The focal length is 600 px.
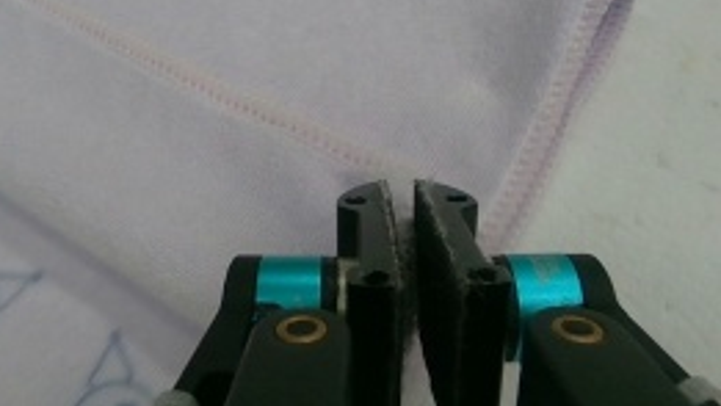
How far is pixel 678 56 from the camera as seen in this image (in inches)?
6.09

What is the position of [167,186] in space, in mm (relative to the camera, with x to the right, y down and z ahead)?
(-46, -4, 140)

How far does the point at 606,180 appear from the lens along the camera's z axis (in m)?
0.139

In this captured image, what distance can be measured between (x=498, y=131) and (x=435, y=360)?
0.218 ft

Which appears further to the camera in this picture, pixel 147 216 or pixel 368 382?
pixel 147 216

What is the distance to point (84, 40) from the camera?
0.173 metres

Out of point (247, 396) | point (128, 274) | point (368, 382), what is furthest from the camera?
point (128, 274)

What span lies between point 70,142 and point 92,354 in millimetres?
65

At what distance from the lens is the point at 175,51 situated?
0.553 ft

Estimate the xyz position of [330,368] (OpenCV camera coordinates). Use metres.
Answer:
(-0.003, 0.018, 0.064)

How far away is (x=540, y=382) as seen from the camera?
0.221 ft

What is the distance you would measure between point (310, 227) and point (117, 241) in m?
0.044

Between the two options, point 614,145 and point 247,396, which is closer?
point 247,396

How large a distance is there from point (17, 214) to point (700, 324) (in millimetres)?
154

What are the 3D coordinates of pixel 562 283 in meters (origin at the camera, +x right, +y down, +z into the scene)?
(0.027, 0.011, 0.081)

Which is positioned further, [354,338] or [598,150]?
[598,150]

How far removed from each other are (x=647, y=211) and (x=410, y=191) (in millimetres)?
54

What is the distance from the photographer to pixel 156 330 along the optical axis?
4.49 inches

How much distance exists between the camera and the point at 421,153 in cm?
13.8

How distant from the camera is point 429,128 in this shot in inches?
5.61

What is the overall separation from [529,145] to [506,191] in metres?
0.016

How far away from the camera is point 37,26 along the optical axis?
177 millimetres

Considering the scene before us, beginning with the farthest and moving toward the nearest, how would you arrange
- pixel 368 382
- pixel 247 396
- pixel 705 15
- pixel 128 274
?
pixel 705 15, pixel 128 274, pixel 368 382, pixel 247 396
